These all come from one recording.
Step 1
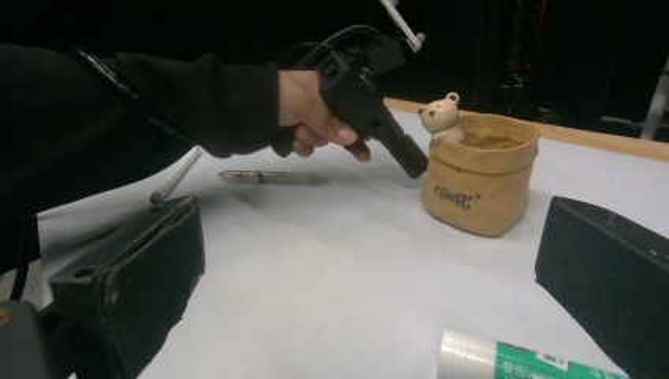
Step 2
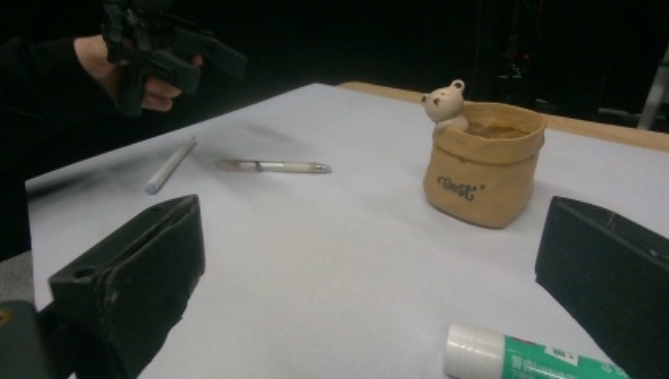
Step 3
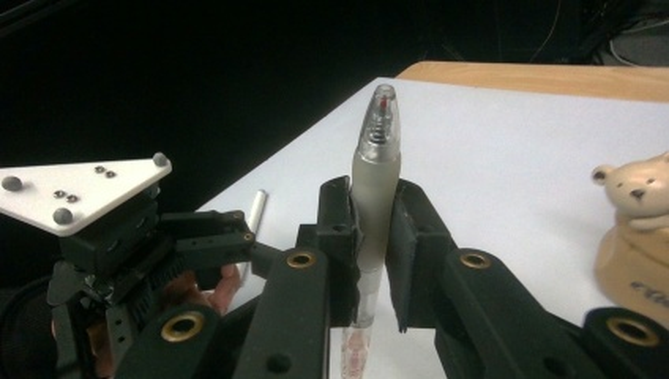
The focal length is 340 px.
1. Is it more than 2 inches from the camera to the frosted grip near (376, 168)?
yes
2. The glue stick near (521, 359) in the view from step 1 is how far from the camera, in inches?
about 6.2 inches
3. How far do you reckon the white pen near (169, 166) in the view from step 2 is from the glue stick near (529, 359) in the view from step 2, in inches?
about 16.3 inches
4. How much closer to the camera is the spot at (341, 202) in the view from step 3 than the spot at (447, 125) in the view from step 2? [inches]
6.4 inches
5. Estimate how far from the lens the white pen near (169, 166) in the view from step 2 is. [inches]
about 16.8 inches
